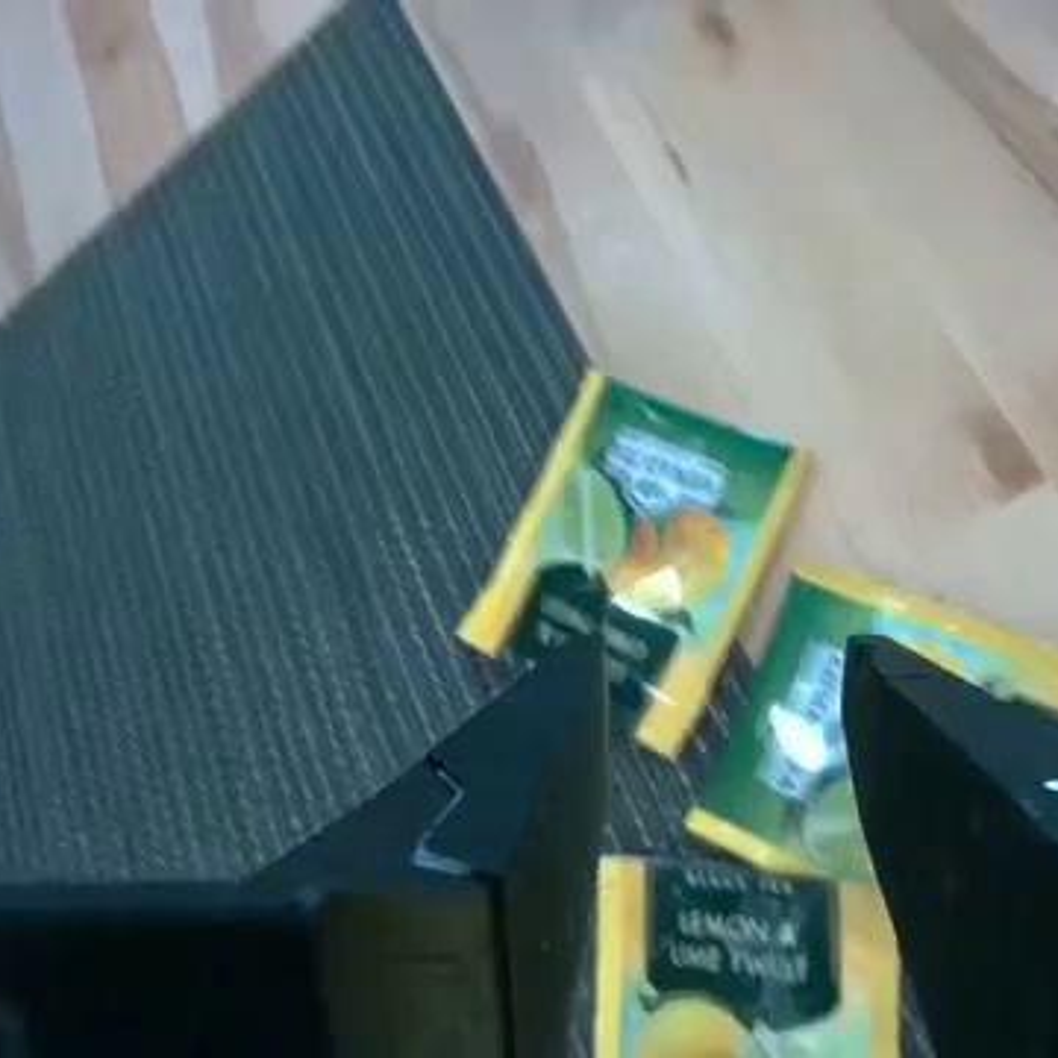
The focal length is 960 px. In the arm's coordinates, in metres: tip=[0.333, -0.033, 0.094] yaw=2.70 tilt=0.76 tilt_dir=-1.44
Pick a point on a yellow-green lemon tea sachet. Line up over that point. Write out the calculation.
Yellow-green lemon tea sachet: at (747, 971)
Going straight down, the gripper lands at: (932, 731)
Offset right in the image: about -0.039 m
Offset up in the image: about -0.048 m
Image right, in the arm's axes = (cos(yaw), sin(yaw)) = (cos(2.70), sin(2.70)) = (-0.904, 0.427)
Image up, in the arm's axes = (-sin(yaw), cos(yaw)) = (-0.427, -0.904)
Move = offset right * image right + offset up * image up = -0.039 * (-0.904, 0.427) + (-0.048) * (-0.427, -0.904) = (0.056, 0.027) m
Target = tip + move = (0.333, -0.033) + (0.056, 0.027) = (0.389, -0.006) m
Distance to move = sqrt(0.056^2 + 0.027^2) = 0.062 m
Lined up before moving (within 0.02 m)? 0.062 >= 0.02, so no
